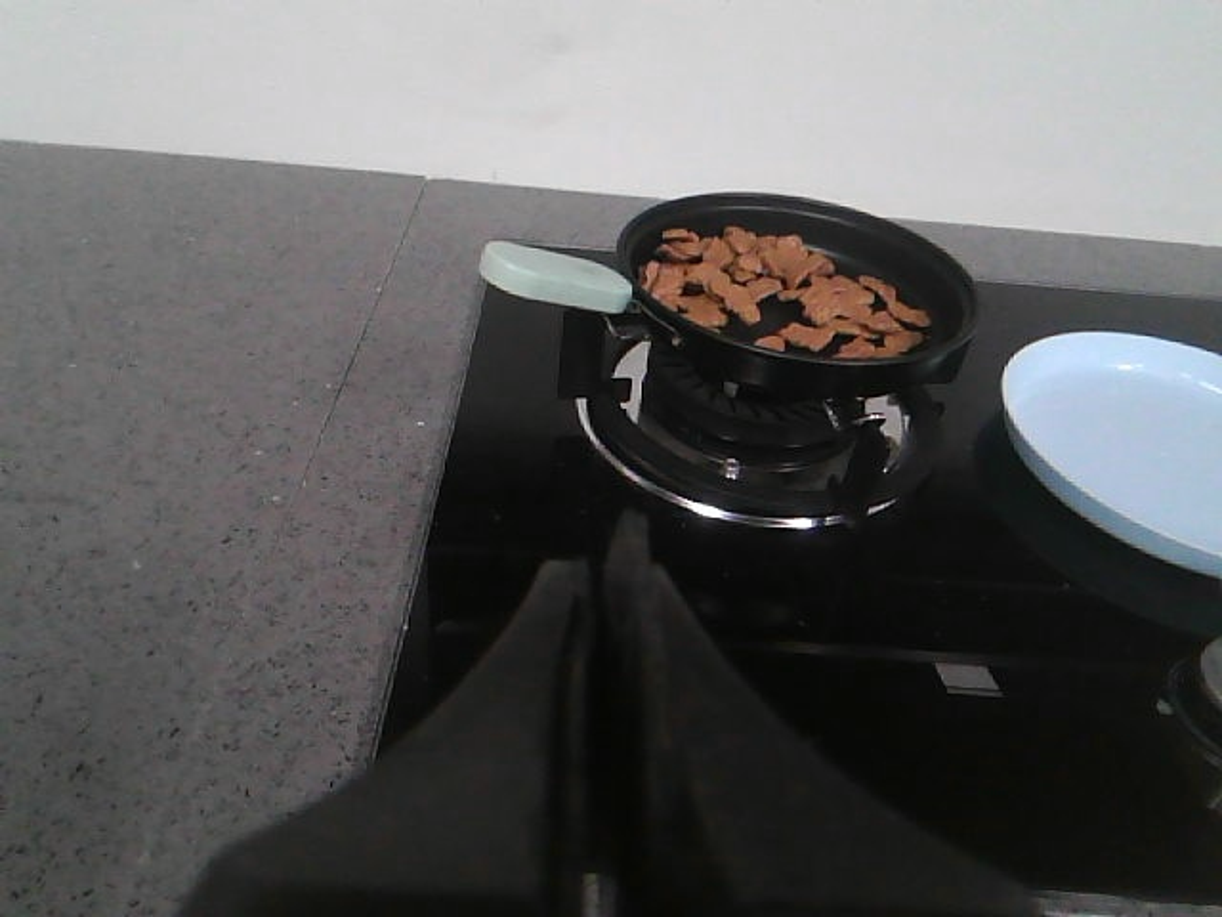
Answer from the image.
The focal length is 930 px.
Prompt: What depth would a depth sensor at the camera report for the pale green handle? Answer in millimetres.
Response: Seen from the camera, the pale green handle lies at a depth of 333 mm.

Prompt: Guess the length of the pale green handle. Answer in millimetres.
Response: Taking its longest dimension, the pale green handle measures about 61 mm.

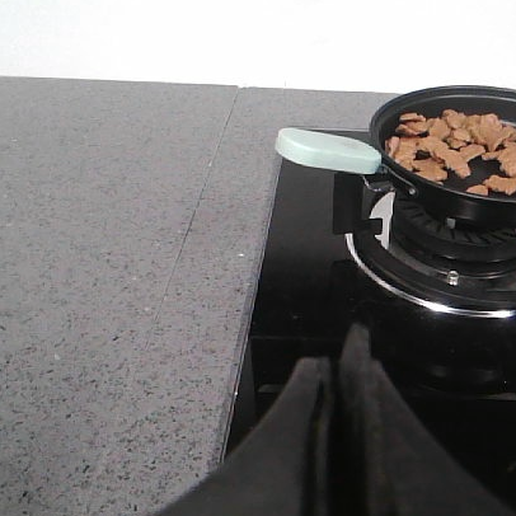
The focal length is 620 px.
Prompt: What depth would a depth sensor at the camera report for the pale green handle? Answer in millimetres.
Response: Seen from the camera, the pale green handle lies at a depth of 322 mm.

